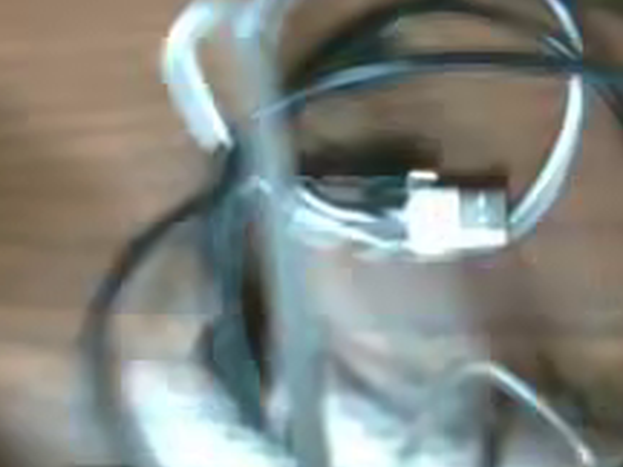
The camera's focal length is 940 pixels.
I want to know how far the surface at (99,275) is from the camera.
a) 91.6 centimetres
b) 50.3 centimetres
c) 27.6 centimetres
c)
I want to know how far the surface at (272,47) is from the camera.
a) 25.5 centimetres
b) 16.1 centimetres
a)
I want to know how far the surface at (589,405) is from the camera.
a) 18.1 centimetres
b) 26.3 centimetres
b)
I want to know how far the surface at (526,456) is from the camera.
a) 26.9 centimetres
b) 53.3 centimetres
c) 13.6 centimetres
a)
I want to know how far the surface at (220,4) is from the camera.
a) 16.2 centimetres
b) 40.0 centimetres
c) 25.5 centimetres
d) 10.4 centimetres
c)
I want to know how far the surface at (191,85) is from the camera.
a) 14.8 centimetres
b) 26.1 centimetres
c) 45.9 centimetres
b)
